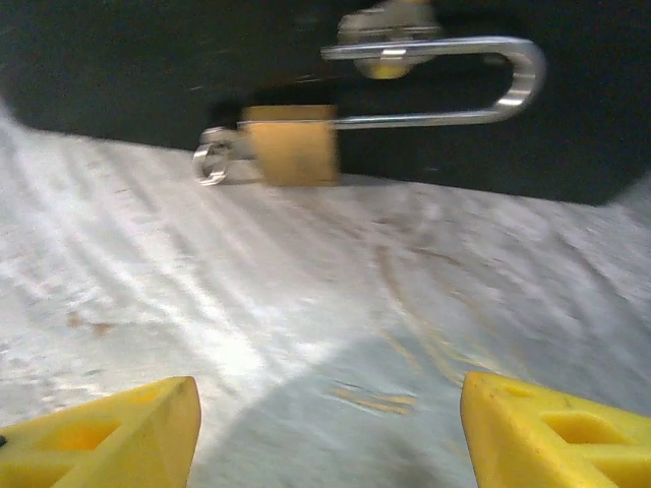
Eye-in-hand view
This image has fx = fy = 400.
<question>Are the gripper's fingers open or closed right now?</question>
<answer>The gripper is open, with a wide gap between its two fingers.</answer>
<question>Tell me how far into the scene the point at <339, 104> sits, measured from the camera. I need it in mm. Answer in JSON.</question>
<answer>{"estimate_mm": 117}</answer>
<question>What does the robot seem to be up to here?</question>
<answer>It seems to be approaching a padlock, perhaps to grasp or remove it, though the exact task isn't certain.</answer>
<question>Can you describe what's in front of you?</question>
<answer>A brass padlock with a long metal shackle hangs at the edge of a dark panel or box, with a small metal ring beside it. Below is a pale, shiny surface with streaks and brownish marks, and two yellow gripper fingers reach in from the bottom corners.</answer>
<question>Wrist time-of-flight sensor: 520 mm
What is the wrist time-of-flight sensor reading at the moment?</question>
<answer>The wrist time-of-flight sensor reads 520 mm.</answer>
